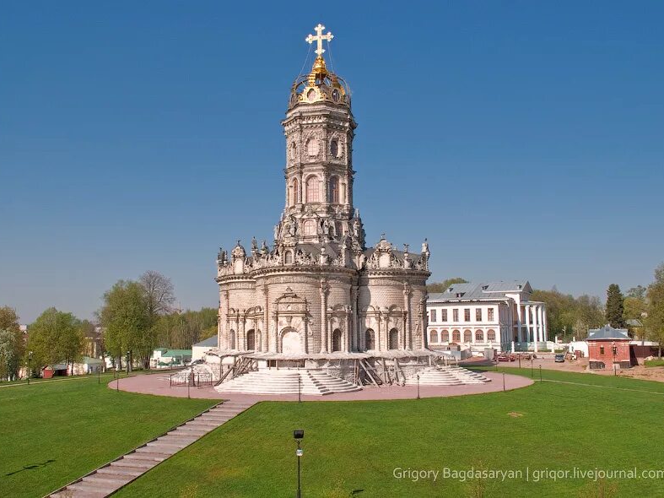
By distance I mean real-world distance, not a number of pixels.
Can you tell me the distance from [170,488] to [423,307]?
110 ft

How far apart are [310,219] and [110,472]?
105 feet

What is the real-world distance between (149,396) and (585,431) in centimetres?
2736

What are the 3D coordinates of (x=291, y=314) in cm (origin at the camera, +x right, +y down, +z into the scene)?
(-310, 499, 4571)

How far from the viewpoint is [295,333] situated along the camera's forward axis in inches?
1802

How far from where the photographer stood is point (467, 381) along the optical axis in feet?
154

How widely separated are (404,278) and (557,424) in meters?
21.6

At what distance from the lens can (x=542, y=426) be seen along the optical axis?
30855 mm

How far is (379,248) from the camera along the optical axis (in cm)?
5108

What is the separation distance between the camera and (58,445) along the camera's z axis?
2816 cm

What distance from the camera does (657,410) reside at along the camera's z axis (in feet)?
115

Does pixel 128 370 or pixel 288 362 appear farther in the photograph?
pixel 128 370

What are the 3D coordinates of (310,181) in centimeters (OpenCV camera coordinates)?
(-199, -614, 5418)

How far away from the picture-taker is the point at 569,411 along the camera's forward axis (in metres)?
34.5

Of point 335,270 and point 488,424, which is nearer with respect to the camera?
point 488,424

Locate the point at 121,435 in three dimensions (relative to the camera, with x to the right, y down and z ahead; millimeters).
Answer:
(-10524, 9281, 29616)

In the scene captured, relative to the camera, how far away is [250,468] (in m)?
24.4

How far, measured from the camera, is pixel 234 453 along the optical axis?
86.7ft

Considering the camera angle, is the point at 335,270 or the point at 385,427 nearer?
the point at 385,427

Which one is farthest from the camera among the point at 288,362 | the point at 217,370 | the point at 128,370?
the point at 128,370

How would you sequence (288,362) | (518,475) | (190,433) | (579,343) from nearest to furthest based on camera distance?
1. (518,475)
2. (190,433)
3. (288,362)
4. (579,343)

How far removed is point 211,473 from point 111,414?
13.6 metres

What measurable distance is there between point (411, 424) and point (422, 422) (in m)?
0.83
